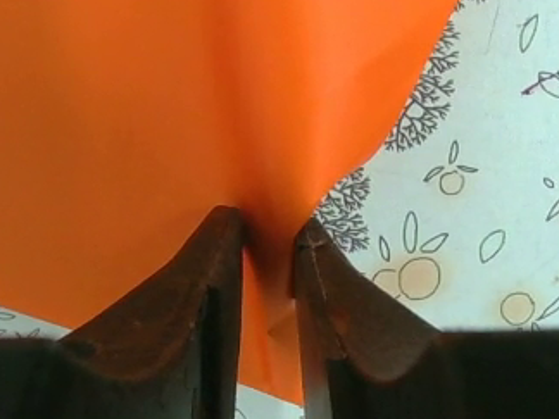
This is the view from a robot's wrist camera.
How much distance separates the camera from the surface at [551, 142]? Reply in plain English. The camera sees the surface at [551, 142] at a depth of 14.5 centimeters.
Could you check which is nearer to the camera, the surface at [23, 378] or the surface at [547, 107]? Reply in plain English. In the comparison between the surface at [23, 378] and the surface at [547, 107], the closer to the camera is the surface at [23, 378].
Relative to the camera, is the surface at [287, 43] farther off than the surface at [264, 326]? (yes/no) no
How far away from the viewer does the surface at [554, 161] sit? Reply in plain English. From where the picture was taken, the surface at [554, 161] is about 14.7 centimeters away.
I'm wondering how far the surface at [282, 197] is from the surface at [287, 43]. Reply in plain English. Straight-line distance, the surface at [287, 43] to the surface at [282, 197]: 3.4 centimeters.
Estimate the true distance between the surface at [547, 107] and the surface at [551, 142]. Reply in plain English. Taking depth into account, the surface at [547, 107] and the surface at [551, 142] are 0.8 centimeters apart.
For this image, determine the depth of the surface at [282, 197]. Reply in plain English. From the lens, the surface at [282, 197] is about 14.9 centimeters away.
